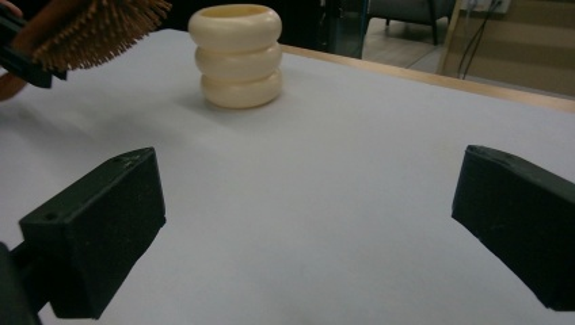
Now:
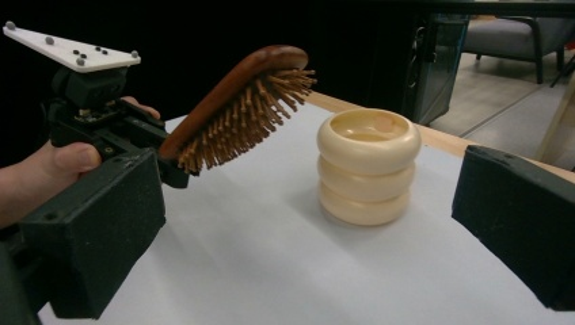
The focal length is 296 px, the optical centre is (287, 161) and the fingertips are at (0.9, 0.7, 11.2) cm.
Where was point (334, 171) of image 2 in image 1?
[209, 56]
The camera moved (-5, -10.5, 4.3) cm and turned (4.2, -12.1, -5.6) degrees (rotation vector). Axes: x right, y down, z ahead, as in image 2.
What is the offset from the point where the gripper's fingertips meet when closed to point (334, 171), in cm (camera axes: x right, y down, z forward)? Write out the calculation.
Match in image 1: (209, 56)
Lens distortion: small
Without the rotation = (209, 56) rotated by (-4.2, 12.1, 5.6) degrees = (283, 79)
Disparity in y = 79 - 171 = -92 px
Pixels from centre = 79 - 161 = -82 px
Depth = (focal length * move down - pixels from centre * move ahead) / disparity = (296 * (-10.5) - (-82) * 4.3) / (-92) = (-3108 - (-352.6)) / (-92) = -2755.4 / (-92) = 29.9 cm
Right of the camera = (x - centre x) * depth / focal length = (334 - 287) * 29.9 / 296 = 4.7 cm
Down from the camera = (y - centre y) * depth / focal length = (171 - 161) * 29.9 / 296 = 1.0 cm
Offset = (right, down, depth) - fingertips = (4.7, 1.0, 29.9) - (0.9, 0.7, 11.2) = (3.8, 0.3, 18.7) cm
Would closing now pinch that exact spot? no
